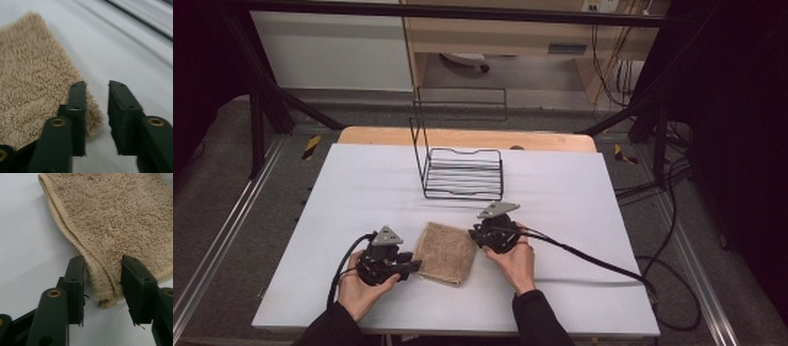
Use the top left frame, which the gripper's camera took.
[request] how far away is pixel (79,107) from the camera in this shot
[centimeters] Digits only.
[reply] 7.6
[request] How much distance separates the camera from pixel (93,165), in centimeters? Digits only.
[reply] 11.7
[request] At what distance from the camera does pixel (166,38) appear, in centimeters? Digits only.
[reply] 17.3
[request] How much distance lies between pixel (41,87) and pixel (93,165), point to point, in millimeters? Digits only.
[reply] 64
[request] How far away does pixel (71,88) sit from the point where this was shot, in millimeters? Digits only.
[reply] 94
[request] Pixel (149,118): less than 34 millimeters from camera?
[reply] nope
